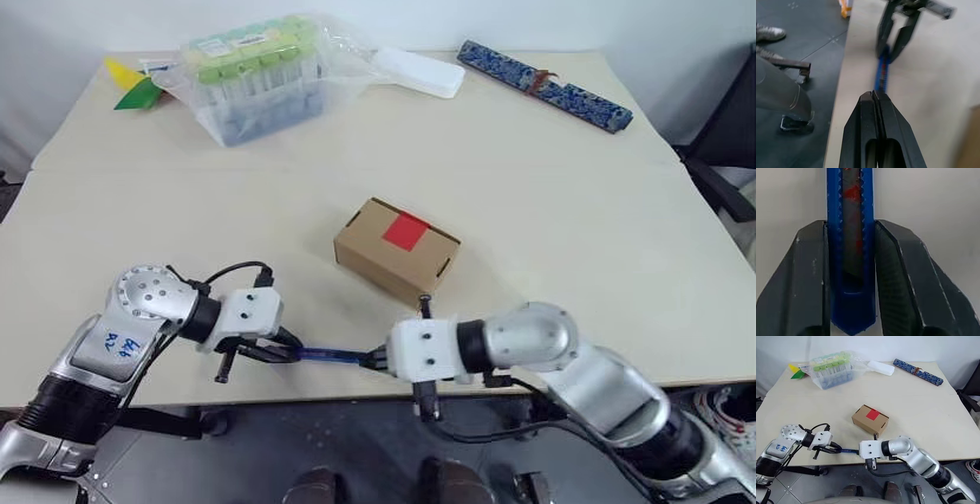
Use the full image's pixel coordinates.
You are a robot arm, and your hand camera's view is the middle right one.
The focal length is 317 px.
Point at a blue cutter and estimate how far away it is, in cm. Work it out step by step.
Location: (850, 177)
Endpoints: (827, 176), (872, 175)
Size in the image = sqrt((872 - 827)^2 + (176 - 175)^2) = 45 px
Real size: about 1.5 cm
Distance from the camera = focal length * real size / size in the image = 317 * 1.5 / 45 = 10.6 cm
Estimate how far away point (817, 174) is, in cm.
11.2
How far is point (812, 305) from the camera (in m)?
0.06
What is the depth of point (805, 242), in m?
0.08
